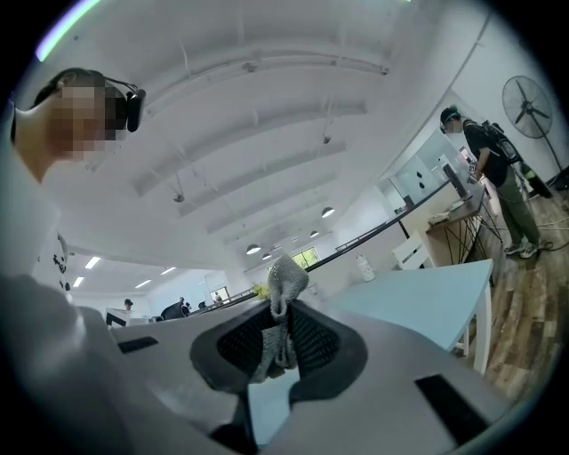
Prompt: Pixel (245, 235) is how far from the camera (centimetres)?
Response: 567.8 centimetres

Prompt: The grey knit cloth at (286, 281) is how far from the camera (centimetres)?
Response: 9.9 centimetres

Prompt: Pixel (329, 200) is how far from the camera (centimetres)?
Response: 639.9 centimetres

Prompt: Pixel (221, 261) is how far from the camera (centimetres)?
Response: 483.4 centimetres

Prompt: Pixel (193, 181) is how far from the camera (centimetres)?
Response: 263.8 centimetres

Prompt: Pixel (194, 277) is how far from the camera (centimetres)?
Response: 469.5 centimetres

